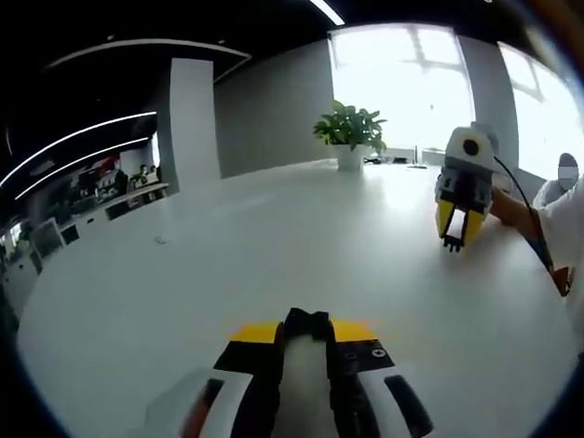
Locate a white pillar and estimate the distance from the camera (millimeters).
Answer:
(192,122), 2176 millimeters

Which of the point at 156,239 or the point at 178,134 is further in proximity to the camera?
the point at 178,134

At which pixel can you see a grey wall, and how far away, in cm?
[270, 113], 264.7 cm

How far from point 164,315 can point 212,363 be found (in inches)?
2.81

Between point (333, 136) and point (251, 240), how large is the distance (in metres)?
0.846

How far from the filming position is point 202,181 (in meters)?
2.464

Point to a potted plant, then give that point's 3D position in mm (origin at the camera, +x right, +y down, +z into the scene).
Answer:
(349, 130), at (270, -422, 845)

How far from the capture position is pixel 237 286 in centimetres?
16.4

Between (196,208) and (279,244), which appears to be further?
(196,208)

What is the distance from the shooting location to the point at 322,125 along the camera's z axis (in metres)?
0.935

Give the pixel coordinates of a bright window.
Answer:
(401, 80)

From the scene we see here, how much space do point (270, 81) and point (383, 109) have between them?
1.695 metres

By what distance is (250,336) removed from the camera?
0.274 ft

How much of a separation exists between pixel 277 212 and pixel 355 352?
293 millimetres

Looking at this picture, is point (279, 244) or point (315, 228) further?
point (315, 228)

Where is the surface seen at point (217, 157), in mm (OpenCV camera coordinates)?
(-1074, -901, 2613)

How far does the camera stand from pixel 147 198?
2.797 metres

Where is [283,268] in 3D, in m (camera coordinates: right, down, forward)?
(-0.008, 0.048, 0.186)

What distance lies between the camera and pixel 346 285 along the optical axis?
0.154m

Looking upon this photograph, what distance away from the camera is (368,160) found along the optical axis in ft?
4.505

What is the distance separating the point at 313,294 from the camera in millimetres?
148
